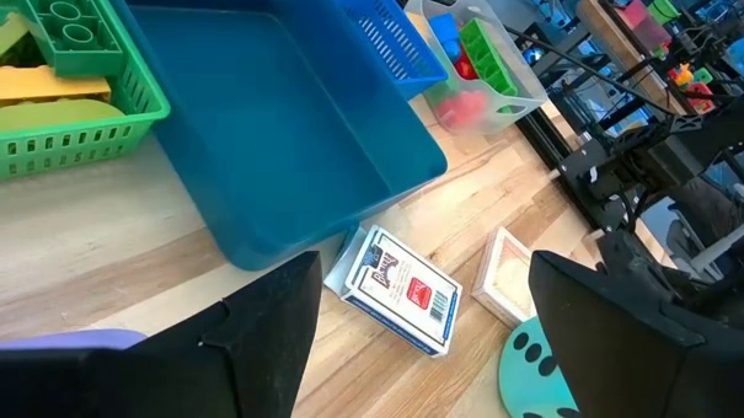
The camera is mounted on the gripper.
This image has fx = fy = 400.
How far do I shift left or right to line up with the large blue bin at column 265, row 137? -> 11.9 cm left.
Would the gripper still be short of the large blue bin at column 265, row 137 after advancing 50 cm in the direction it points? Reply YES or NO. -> NO.
